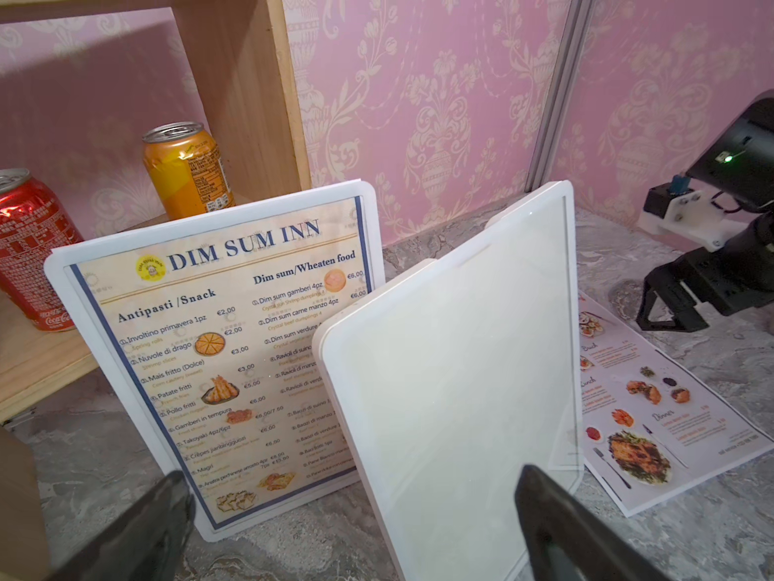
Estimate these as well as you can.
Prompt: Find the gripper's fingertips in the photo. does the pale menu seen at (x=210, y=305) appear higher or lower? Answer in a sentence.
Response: In the photo, the pale menu seen at (x=210, y=305) appears higher than the gripper's fingertips.

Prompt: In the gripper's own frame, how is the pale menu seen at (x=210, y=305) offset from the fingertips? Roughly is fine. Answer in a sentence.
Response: You'd move 11cm to the left, 4cm down and 16cm forward.

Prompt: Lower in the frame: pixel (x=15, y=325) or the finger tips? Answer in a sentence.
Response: In the frame, the finger tips appear lower than pixel (x=15, y=325).

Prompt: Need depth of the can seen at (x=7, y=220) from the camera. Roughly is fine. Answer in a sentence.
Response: That's 23cm.

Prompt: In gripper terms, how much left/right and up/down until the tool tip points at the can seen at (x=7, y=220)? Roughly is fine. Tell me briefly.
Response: Just 24cm to the left and 3cm up.

